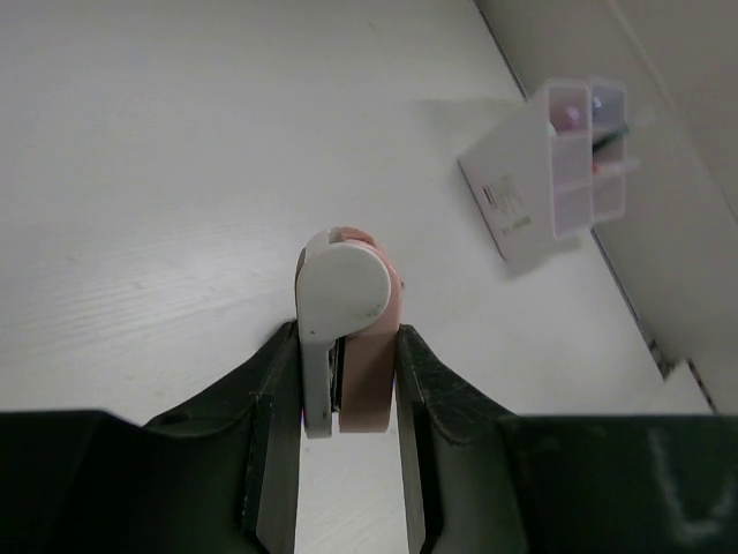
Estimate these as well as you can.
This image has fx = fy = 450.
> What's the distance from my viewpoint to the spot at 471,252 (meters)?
0.505
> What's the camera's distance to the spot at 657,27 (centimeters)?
63.4
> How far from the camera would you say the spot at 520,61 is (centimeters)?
76.5
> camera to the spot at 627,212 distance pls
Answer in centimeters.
70.8
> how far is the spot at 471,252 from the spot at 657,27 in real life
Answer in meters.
0.460
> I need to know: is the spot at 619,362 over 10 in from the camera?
yes
